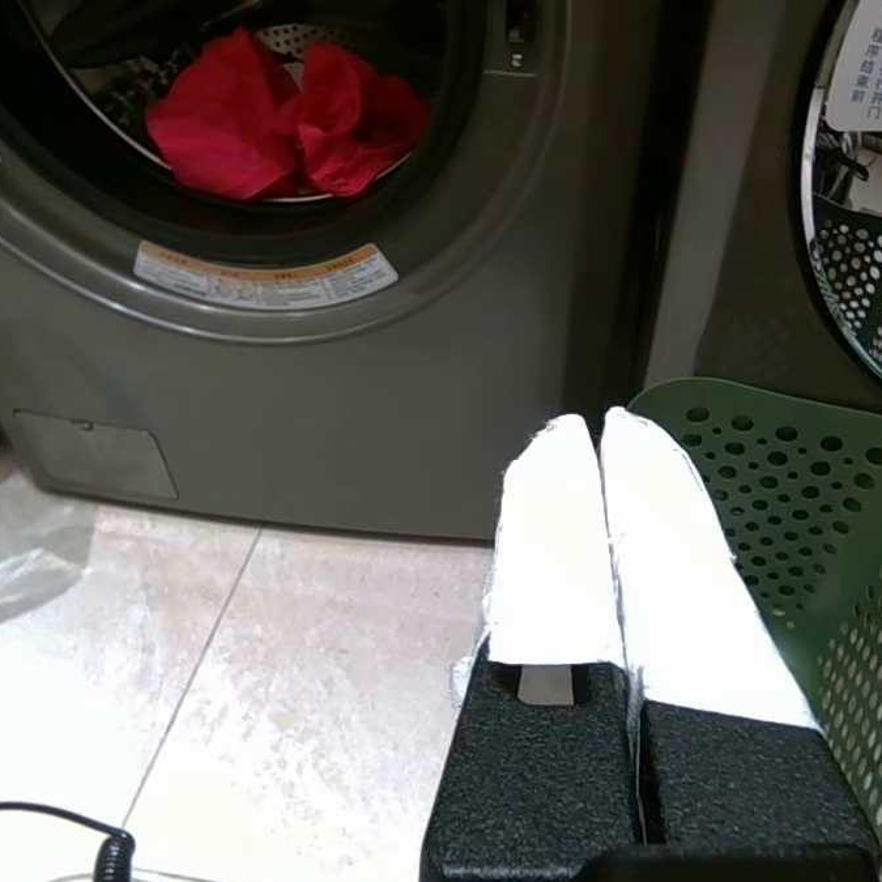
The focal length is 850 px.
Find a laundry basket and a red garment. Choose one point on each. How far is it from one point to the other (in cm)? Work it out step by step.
Laundry basket: pixel (834, 485), depth: about 76.9 cm
Red garment: pixel (230, 158), depth: about 78.7 cm
Offset across the image: about 63.5 cm
Depth offset = 78.7 - 76.9 = 1.8 cm
Total distance = sqrt(offset across the image^2 + depth offset^2) = sqrt(63.5^2 + 1.8^2) = 63.5 cm
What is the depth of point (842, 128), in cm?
55.5
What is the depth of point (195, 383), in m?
0.838
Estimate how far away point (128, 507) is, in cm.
102.1
